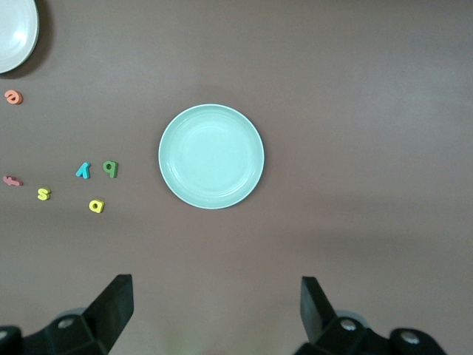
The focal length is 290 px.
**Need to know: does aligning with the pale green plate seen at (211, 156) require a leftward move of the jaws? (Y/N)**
Y

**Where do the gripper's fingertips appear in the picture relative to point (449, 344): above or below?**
above

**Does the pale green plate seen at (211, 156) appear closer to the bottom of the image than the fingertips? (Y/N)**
N

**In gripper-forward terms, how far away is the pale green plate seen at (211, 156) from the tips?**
~0.402m

